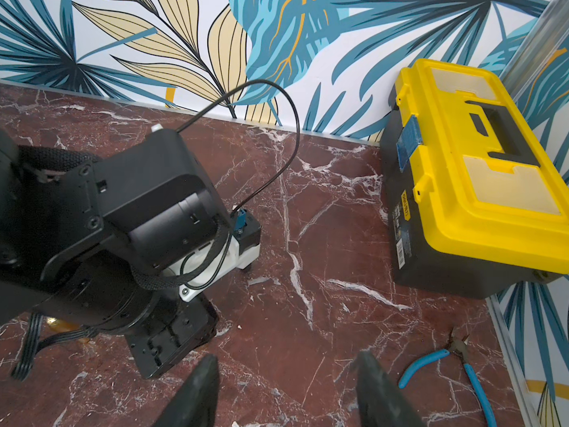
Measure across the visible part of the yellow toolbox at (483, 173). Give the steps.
True size ≈ 35.0 cm
Opposite edges: (473, 67), (496, 292)
Apparent size = sqrt((496 - 473)^2 + (292 - 67)^2) = 226 px
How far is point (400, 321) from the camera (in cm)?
39.8
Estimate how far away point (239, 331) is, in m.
0.369
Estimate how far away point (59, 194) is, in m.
0.148
